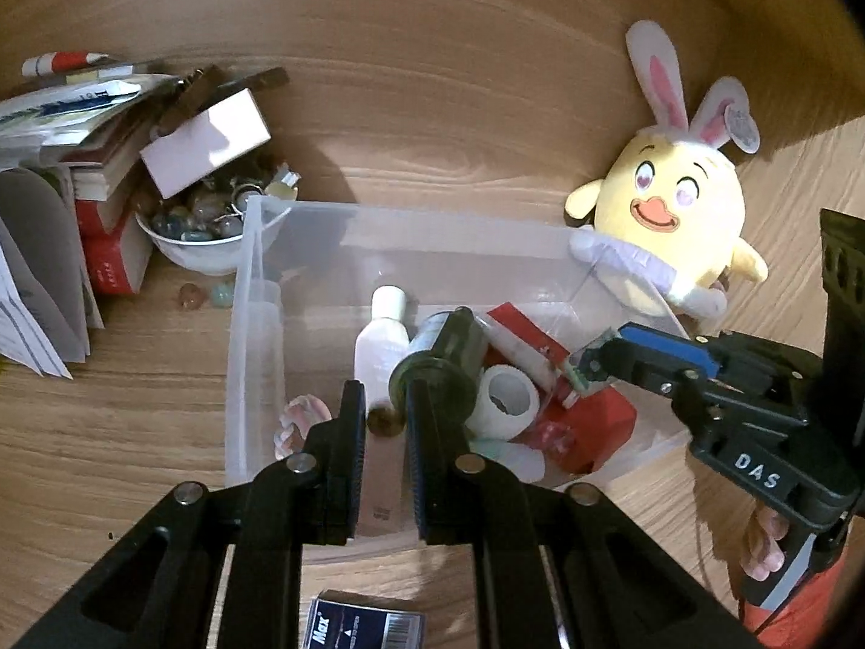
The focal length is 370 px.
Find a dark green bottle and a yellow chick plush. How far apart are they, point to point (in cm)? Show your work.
Dark green bottle: pixel (447, 350), depth ≈ 16.5 cm
Yellow chick plush: pixel (669, 200), depth ≈ 23.6 cm
Gap in the image plane ≈ 23.3 cm
Depth gap = 23.6 - 16.5 = 7.1 cm
Straight-line distance = √(gap in the image plane² + depth gap²) = √(23.3² + 7.1²) = 24.4 cm
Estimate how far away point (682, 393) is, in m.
0.110
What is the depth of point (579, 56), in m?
0.240
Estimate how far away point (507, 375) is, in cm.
19.2
